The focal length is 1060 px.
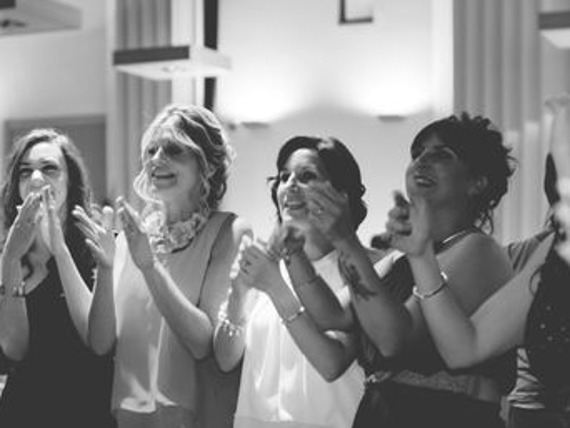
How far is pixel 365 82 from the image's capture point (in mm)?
8160

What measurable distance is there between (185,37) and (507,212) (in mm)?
3227

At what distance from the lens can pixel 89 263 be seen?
2.90 metres

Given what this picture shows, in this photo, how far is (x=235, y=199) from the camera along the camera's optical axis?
28.2 feet

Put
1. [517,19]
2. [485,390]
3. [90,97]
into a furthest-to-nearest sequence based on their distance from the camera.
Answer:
[90,97]
[517,19]
[485,390]

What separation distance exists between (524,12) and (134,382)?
5.29 meters

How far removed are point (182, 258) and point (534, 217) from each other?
4660mm

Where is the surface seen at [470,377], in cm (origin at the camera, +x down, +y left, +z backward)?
(34, -38, -215)

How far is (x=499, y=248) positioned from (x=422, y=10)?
5878 millimetres

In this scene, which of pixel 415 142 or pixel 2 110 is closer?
pixel 415 142

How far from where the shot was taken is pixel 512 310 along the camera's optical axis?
2028 mm

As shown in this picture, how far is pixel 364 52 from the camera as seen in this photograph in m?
8.18

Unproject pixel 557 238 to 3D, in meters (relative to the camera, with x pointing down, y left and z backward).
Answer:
(0.05, -0.53, -2.02)

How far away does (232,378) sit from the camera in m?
2.67

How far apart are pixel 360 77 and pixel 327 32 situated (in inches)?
19.8

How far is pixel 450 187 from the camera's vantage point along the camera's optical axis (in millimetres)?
2405

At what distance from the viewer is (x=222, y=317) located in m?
2.58

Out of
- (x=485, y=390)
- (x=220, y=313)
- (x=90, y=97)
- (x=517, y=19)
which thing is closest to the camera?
(x=485, y=390)

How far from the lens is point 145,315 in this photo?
2.69 m

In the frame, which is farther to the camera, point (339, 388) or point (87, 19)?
point (87, 19)

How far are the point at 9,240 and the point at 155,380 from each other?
1.74 feet

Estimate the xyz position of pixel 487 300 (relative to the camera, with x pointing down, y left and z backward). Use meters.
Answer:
(0.18, -0.41, -2.12)

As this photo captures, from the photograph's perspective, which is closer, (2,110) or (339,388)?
(339,388)
